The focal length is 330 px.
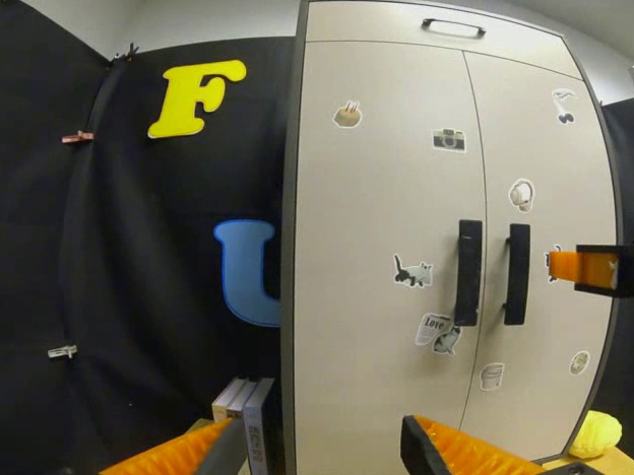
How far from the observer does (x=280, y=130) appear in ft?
2.84

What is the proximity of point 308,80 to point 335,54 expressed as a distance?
0.07 metres

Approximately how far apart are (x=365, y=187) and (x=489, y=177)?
0.17m

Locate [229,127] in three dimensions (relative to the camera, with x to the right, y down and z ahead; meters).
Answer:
(-0.248, -0.361, 0.857)

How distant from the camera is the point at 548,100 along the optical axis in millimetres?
385

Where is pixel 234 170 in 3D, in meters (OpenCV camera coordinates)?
(-0.224, -0.212, 0.851)

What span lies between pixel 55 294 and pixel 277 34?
1.11 metres

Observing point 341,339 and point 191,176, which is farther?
point 191,176

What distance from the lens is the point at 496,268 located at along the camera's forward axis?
38.4 centimetres

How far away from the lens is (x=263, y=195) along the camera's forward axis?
2.787ft

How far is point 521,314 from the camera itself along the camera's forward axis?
0.34m

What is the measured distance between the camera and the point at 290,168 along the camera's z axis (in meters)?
0.42

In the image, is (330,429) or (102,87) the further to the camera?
(102,87)

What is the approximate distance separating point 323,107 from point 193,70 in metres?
0.71

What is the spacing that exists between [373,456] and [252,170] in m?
0.80

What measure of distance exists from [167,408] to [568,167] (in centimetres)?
120.0

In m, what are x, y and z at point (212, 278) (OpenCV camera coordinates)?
(-0.281, 0.122, 0.837)

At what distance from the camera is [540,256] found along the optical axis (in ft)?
1.23

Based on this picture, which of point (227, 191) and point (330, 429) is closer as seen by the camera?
point (330, 429)

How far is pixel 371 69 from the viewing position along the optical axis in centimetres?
42.1

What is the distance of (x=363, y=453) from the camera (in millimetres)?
393
